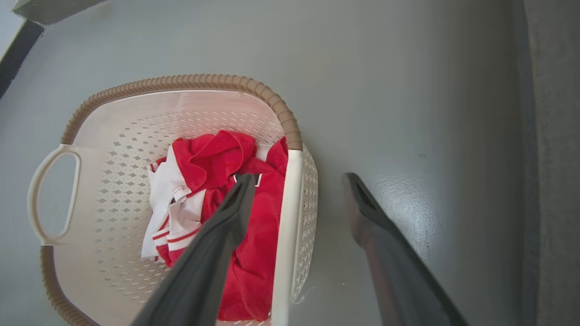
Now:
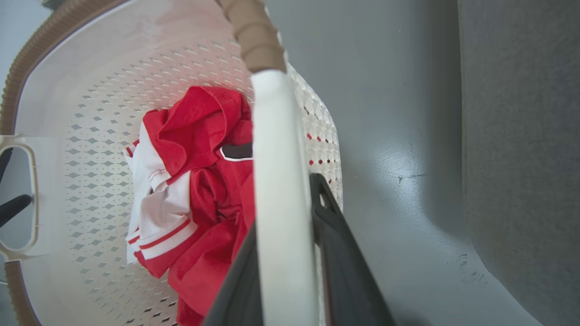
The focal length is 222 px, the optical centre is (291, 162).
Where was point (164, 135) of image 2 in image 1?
moved
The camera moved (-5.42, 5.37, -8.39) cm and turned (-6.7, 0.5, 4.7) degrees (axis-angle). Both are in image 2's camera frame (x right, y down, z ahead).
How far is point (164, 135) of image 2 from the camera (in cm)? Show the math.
Match in image 1: it moved, so can't triangulate
Depth by eye ≈ 20.0 cm
